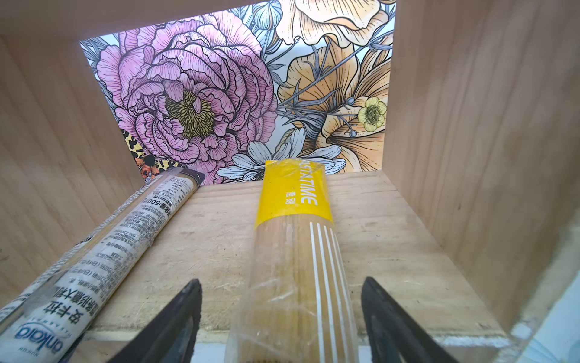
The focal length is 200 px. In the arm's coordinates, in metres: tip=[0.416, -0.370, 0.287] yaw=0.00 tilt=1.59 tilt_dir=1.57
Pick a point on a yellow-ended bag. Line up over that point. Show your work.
Yellow-ended bag: pixel (295, 251)
Going straight down, the gripper lands at: (284, 317)
Offset right in the picture ~ 0.008 m
Offset up in the picture ~ 0.041 m
Picture right, in the arm's axes = (cos(yaw), sin(yaw)) = (cos(0.00), sin(0.00)) = (1.000, 0.000)
Picture up, in the arm's axes = (-sin(yaw), cos(yaw)) = (0.000, 1.000)
Move = offset right * picture right + offset up * picture up = 0.008 * (1.000, 0.000) + 0.041 * (0.000, 1.000) = (0.008, 0.041) m
Goal = tip + move = (0.416, -0.370) + (0.008, 0.041) = (0.424, -0.329) m
Distance to move = sqrt(0.008**2 + 0.041**2) = 0.042 m
Lined up already (within 0.02 m)? 0.042 >= 0.02, so no
